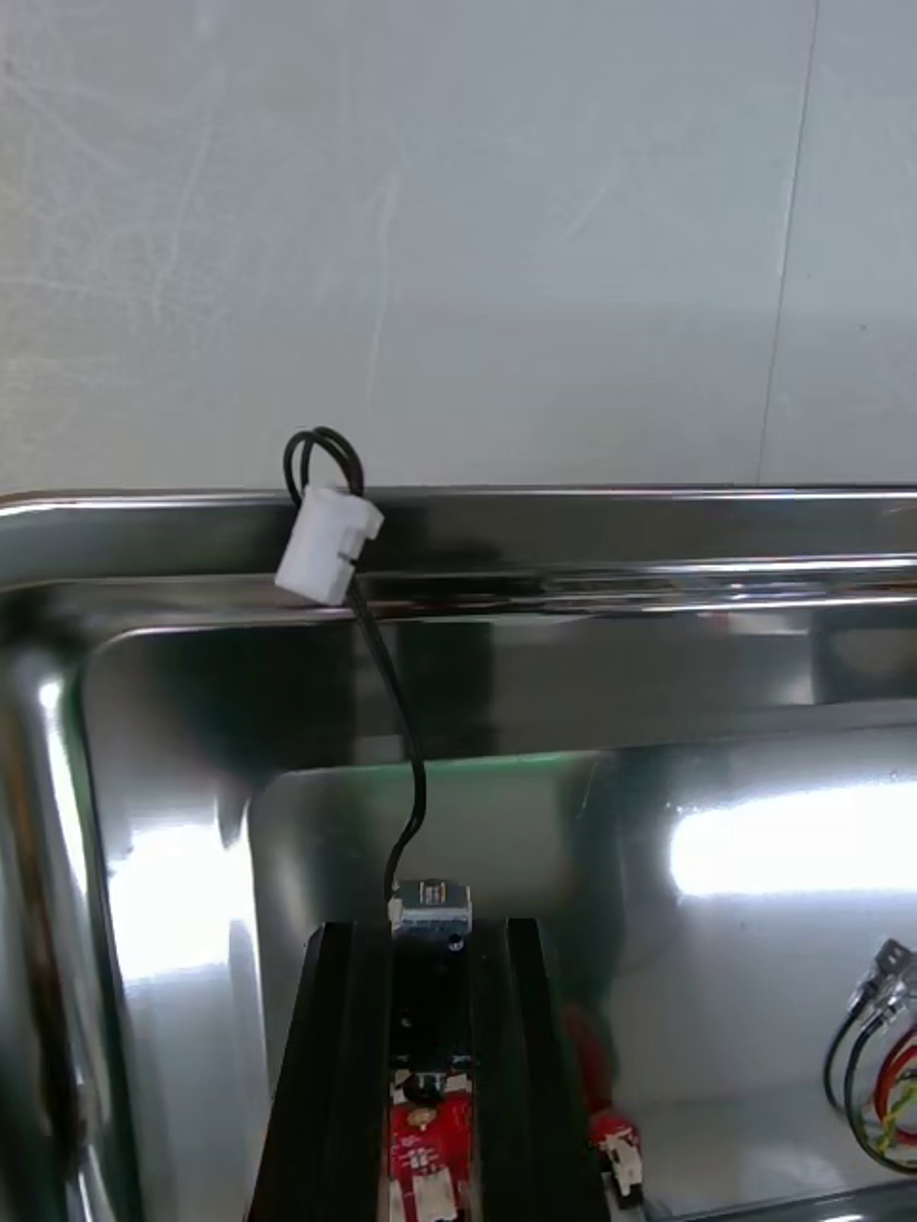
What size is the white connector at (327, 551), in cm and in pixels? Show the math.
True size ~ 1.5 cm
Edges: (312, 598), (348, 493)
Size in pixels = sqrt((348 - 312)**2 + (598 - 493)**2) = 111 px
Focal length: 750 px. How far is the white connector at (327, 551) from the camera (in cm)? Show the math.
Depth = focal length * true size / size in pixels = 750 * 1.5 / 111 = 10.1 cm
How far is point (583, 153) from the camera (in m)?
0.125
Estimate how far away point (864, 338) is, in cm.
14.2
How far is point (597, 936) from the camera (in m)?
0.170
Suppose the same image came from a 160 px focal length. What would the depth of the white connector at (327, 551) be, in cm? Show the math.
Depth = focal length * true size / size in pixels = 160 * 1.5 / 111 = 2.2 cm
